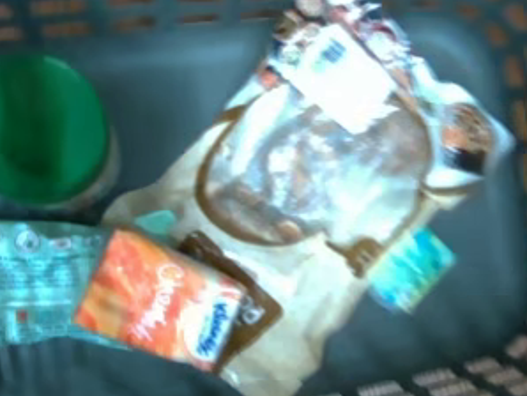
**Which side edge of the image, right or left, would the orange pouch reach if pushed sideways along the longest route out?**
right

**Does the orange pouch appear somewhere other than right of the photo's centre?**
yes

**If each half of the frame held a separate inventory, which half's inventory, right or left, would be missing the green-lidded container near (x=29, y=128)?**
right

